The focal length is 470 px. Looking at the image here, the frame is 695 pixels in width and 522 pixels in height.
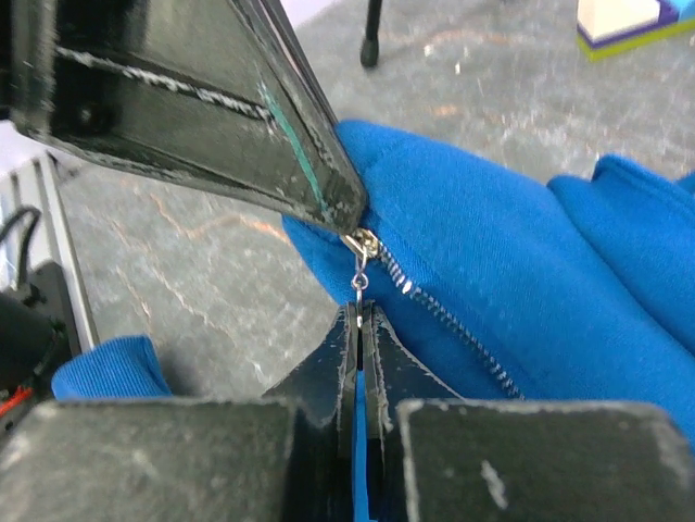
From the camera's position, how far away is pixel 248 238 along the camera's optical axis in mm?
379

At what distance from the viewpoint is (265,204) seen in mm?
128

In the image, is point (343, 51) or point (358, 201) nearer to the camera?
point (358, 201)

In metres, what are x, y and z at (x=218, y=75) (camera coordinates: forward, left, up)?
(0.116, 0.031, 0.045)

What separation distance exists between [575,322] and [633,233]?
27mm

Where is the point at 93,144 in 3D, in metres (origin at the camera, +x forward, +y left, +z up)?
(0.121, 0.064, 0.030)

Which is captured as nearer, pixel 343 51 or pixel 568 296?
pixel 568 296

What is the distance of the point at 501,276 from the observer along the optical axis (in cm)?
10.8

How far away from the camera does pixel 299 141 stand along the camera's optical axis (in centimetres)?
11.9

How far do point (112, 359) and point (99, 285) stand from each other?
142mm

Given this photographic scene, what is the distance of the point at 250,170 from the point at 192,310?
10.02 inches

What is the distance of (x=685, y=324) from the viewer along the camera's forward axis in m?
0.10

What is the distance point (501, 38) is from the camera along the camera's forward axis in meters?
0.42

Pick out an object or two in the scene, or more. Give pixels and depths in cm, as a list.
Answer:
- pale silvery zipper [467,335]: 11.5 cm
- slider [365,246]: 12.7 cm

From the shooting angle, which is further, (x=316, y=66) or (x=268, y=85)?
(x=316, y=66)

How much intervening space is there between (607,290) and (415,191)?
5.1 cm

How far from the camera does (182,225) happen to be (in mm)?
416

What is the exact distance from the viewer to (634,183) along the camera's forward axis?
11.1 cm
